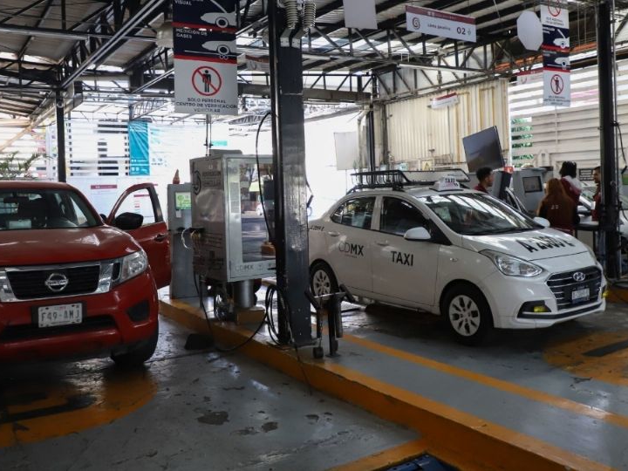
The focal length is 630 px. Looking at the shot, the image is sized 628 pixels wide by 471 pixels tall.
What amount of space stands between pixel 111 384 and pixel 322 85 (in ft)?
54.0

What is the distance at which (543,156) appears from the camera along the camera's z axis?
16.6 metres

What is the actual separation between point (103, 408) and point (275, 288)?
1.82 meters

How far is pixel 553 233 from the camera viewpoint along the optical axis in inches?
265

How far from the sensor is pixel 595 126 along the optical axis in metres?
15.4

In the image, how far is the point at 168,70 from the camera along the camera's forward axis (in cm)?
1566

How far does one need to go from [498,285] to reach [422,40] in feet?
39.0

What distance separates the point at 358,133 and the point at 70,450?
19.1 meters

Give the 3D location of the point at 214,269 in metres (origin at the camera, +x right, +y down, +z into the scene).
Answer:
(-1.09, 0.37, 6.88)

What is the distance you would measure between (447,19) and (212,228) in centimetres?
594

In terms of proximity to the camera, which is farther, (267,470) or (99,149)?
(99,149)

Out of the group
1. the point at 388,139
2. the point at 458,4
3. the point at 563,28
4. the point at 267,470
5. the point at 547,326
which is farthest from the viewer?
the point at 388,139

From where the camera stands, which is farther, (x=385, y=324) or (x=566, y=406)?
(x=385, y=324)

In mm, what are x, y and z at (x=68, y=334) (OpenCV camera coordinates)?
(-1762, 710, 4488)

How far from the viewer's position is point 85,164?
2248 cm

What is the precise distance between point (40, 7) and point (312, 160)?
589 inches

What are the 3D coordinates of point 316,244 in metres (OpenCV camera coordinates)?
(0.03, 0.12, 8.02)

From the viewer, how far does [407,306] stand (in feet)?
22.2

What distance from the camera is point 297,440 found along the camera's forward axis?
164 inches

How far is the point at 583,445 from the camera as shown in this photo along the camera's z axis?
371 cm

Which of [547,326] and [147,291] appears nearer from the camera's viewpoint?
[147,291]

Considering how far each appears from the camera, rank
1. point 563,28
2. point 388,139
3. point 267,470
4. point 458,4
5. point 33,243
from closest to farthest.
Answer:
point 267,470 < point 33,243 < point 563,28 < point 458,4 < point 388,139

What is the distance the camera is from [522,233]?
21.6 feet
